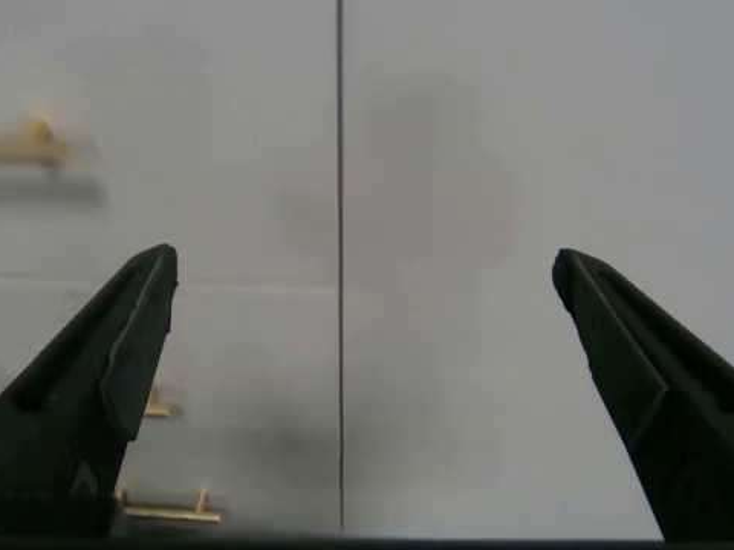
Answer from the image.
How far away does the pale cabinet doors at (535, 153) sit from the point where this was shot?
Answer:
roughly 10.2 inches
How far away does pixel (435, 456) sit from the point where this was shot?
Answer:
roughly 19.4 inches
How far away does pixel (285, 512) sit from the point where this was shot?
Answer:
roughly 23.6 inches
